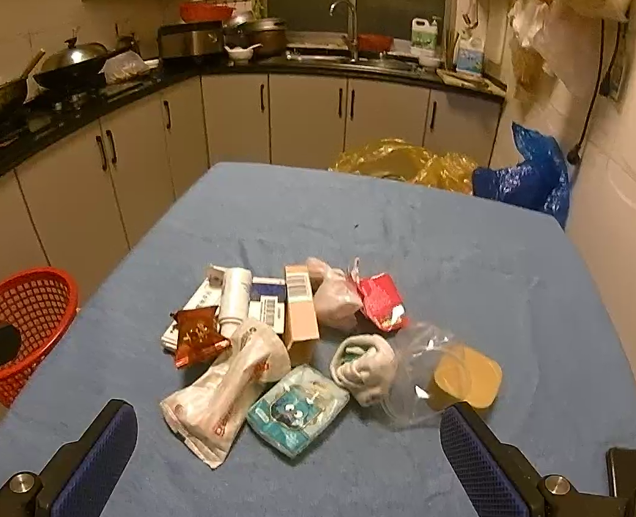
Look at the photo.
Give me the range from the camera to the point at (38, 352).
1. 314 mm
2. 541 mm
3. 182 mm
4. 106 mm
1. 314 mm
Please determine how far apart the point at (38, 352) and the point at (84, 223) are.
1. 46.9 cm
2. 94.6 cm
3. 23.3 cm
2. 94.6 cm
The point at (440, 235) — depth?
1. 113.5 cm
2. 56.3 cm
2. 56.3 cm
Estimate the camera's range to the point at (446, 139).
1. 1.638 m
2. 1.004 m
1. 1.638 m
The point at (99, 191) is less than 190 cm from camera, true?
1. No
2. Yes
2. Yes
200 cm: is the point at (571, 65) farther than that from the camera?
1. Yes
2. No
2. No
